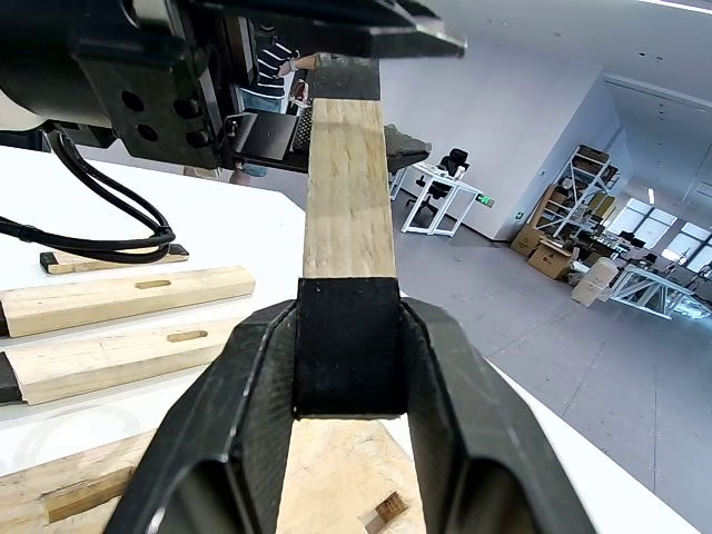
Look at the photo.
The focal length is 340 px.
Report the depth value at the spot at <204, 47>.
104 mm.

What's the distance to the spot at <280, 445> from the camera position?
73 mm.

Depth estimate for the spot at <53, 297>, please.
265 mm.

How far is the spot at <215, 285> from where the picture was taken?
354 mm.

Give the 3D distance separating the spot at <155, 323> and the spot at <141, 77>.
264 mm.

